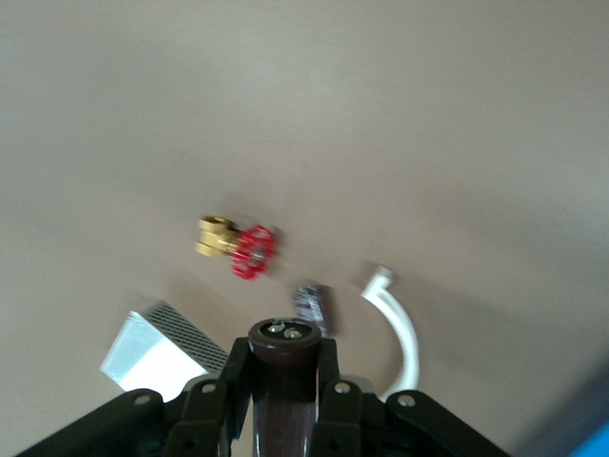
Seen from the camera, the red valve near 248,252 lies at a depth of 32 cm.
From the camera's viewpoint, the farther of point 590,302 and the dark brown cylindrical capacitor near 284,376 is point 590,302.
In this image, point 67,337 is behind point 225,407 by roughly 35 cm.
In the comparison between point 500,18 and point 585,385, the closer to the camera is point 500,18.
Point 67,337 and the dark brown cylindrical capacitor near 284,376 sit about 45 cm from each other.
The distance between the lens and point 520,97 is 28 cm.
